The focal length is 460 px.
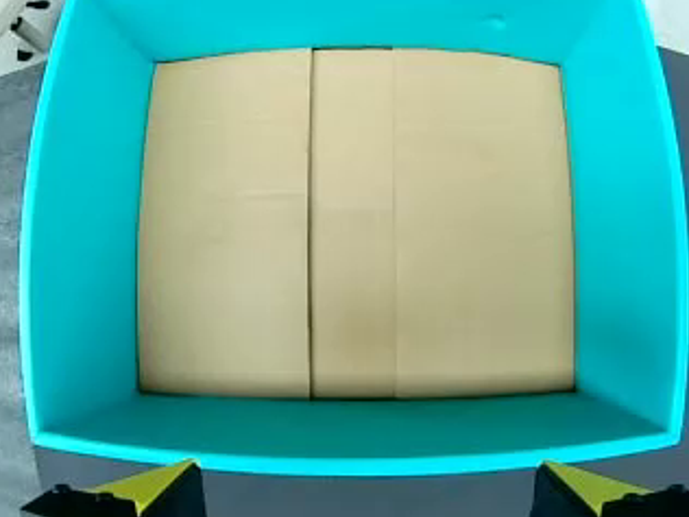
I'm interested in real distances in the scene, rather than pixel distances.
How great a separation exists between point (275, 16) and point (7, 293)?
0.354m

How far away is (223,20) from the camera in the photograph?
0.309 m

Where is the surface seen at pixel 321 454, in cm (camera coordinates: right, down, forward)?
(-1.2, 9.4, 20.8)

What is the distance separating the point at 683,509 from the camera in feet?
0.187

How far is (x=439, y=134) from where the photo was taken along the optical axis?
348 millimetres

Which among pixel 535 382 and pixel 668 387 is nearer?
pixel 668 387

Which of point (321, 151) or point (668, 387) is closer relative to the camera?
point (668, 387)

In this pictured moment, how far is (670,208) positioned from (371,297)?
0.705ft

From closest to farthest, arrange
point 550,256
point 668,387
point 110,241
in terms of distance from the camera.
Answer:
point 668,387, point 110,241, point 550,256

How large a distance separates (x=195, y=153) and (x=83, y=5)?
15.4 centimetres

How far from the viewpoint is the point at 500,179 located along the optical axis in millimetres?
343

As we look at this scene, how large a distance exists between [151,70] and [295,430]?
1.052ft

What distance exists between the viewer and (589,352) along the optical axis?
30.3 centimetres

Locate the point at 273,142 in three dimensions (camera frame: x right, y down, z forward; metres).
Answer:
(-0.056, -0.091, 0.352)

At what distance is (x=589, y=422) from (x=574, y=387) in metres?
0.099

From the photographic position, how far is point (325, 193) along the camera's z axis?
1.144 feet

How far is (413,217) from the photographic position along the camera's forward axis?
0.344 m

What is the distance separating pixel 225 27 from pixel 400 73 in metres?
0.144

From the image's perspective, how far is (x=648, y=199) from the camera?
230 millimetres

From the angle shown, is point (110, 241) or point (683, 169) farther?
point (683, 169)

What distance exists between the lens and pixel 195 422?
0.862 ft

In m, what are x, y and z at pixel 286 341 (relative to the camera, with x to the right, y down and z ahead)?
(-0.043, 0.061, 0.338)

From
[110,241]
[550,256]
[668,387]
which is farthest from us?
[550,256]
